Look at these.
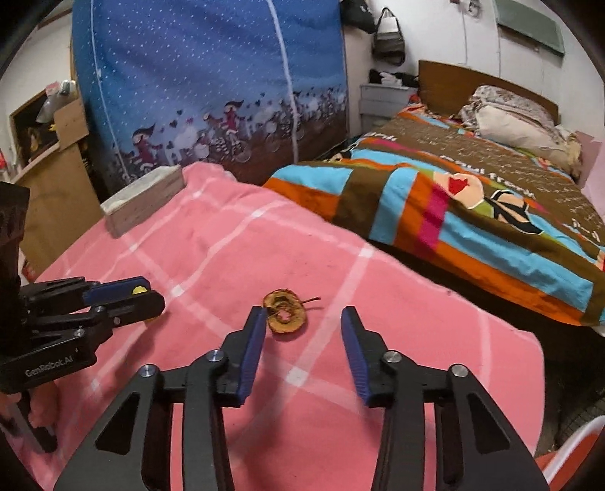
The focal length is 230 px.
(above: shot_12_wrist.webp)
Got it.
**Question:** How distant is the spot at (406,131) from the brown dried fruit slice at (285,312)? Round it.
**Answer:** Approximately 109 centimeters.

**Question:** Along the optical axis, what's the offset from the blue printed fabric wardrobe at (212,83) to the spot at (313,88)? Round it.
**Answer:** Approximately 39 centimeters.

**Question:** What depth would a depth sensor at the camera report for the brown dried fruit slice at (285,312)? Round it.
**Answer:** Approximately 13 centimeters.

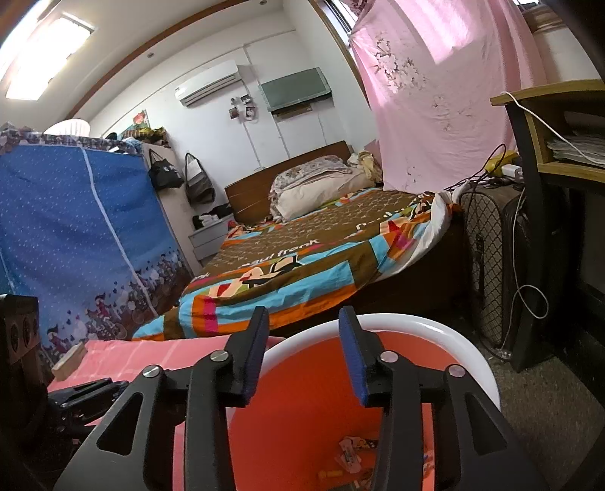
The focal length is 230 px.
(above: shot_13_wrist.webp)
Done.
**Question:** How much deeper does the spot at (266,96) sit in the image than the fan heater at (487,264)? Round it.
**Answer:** Approximately 163 centimeters.

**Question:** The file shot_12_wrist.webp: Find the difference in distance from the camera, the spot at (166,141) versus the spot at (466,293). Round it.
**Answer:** Approximately 26 centimeters.

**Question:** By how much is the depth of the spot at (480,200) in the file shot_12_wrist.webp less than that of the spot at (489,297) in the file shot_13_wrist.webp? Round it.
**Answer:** 12 centimeters.

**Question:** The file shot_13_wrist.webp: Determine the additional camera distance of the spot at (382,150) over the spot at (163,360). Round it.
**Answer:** Approximately 117 centimeters.

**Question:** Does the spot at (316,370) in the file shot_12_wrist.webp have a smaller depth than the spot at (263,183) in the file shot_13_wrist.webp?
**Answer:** Yep.

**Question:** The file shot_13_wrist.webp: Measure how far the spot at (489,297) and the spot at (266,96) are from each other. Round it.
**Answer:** Approximately 257 centimeters.

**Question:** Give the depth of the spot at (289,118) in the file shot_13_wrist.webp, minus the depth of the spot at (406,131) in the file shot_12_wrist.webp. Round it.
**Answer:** 134 centimeters.

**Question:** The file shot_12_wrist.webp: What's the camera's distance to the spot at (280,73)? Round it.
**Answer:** Approximately 79 centimeters.

